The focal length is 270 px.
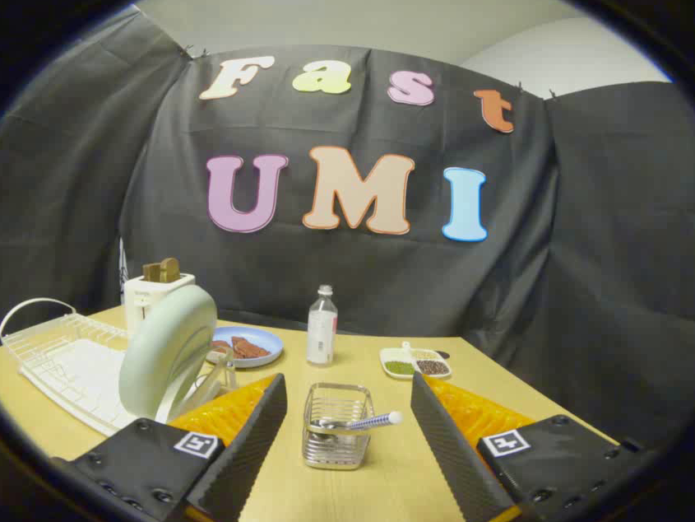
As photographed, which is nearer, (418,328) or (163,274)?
(163,274)

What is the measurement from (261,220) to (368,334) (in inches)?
23.76

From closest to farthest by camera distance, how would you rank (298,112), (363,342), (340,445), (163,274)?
(340,445)
(163,274)
(363,342)
(298,112)

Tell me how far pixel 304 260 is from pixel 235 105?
776 mm

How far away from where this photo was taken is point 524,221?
91.3cm

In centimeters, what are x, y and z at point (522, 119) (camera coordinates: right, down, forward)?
(80.9, -78.0, 89.1)

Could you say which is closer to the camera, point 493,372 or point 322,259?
point 493,372

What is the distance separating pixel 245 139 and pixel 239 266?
541 mm

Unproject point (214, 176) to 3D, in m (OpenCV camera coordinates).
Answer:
(-0.492, -0.361, 0.863)

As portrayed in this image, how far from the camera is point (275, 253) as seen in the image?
918mm

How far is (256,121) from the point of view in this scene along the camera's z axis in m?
0.845

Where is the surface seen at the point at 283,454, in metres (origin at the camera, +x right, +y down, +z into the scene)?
(-0.089, 0.291, 0.257)

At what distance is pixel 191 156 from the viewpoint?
2.716ft

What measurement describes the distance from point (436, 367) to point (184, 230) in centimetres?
97.0

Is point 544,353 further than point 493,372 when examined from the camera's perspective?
Yes

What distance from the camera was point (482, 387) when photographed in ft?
1.553

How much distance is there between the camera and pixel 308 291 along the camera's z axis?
0.944 meters

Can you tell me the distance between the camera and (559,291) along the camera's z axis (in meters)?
0.815

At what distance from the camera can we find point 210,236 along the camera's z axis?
2.915ft

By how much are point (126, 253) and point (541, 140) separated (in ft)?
6.259

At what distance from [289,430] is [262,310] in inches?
26.51

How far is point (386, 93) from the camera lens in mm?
880

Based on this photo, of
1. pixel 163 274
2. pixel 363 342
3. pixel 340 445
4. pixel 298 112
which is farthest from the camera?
pixel 298 112
